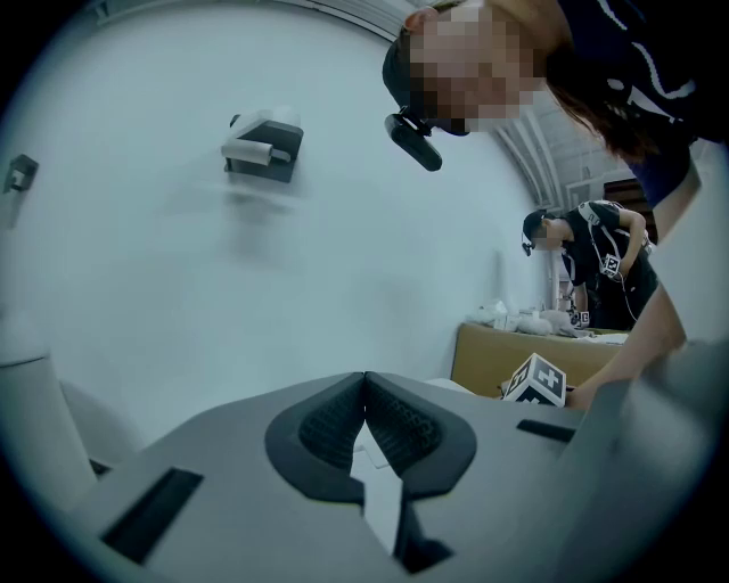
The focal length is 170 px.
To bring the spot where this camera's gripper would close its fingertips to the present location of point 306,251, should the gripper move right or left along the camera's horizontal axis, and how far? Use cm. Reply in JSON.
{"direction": "left", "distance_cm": 15.6}

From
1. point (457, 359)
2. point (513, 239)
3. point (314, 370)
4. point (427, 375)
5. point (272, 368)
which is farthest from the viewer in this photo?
point (513, 239)

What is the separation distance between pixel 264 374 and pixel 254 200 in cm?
43.5

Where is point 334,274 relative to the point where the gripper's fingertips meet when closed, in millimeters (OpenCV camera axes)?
(-91, -90, 344)

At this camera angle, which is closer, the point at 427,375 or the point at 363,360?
the point at 363,360

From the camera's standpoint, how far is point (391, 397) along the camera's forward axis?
80 mm

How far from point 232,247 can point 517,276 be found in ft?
5.397

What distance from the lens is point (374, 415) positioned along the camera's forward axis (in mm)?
94

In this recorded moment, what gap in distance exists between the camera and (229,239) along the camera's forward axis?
0.335 meters

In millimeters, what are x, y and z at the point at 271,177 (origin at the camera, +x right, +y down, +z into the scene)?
(-239, -287, 364)

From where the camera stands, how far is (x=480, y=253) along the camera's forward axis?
77.9cm

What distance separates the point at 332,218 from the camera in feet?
1.457

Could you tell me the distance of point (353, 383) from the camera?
0.095m

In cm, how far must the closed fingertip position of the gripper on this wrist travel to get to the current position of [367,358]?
43.1

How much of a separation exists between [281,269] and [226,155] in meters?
0.294

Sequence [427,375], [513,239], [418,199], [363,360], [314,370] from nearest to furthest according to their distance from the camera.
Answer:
1. [314,370]
2. [363,360]
3. [418,199]
4. [427,375]
5. [513,239]

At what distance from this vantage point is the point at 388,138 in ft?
1.693

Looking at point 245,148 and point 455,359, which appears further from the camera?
point 455,359

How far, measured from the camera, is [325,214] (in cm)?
43.6

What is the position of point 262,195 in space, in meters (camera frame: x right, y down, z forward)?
(-0.256, -0.233, 0.361)

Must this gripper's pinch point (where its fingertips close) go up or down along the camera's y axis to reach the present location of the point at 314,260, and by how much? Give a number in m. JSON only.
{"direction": "up", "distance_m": 0.127}

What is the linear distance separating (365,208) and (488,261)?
758 millimetres

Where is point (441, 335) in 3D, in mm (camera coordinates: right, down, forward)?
(314, 193, 662)

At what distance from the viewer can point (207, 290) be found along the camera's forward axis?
31.7cm

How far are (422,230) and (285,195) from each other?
45.8 cm

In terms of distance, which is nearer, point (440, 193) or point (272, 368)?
point (272, 368)

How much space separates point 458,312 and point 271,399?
78.9 centimetres
